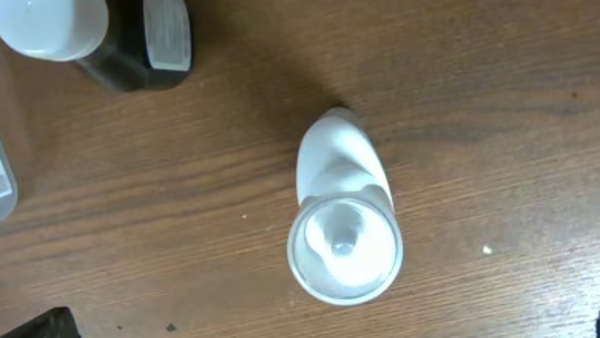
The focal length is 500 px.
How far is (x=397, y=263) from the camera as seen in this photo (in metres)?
0.151

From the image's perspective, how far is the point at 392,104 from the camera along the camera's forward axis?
0.258 meters

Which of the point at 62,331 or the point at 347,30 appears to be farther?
the point at 347,30

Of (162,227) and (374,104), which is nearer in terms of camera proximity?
(374,104)

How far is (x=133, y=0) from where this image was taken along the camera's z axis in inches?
7.52

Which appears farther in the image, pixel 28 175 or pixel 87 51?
pixel 28 175

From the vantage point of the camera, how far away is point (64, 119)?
27.8 cm

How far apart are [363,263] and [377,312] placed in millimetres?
141

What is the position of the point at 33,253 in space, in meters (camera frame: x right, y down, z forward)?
(-0.154, 0.049, 0.295)

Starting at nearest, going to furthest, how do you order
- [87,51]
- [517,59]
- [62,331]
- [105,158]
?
1. [62,331]
2. [87,51]
3. [517,59]
4. [105,158]

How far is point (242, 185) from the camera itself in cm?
27.4

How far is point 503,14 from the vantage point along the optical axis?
9.61 inches

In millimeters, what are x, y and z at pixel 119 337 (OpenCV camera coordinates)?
(-105, 98, 298)

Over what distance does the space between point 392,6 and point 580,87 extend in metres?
0.104

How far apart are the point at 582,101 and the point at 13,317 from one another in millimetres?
341

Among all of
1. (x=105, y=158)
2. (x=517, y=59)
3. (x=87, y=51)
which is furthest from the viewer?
(x=105, y=158)

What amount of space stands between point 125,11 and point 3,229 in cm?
17.9

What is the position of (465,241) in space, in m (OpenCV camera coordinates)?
(0.089, 0.039, 0.266)

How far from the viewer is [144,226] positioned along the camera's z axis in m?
0.284

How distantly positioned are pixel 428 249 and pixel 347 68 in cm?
10.6

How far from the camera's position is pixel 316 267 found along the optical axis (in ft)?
0.498

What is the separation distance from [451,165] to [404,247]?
0.051 m

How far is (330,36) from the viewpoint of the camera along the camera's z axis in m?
0.255
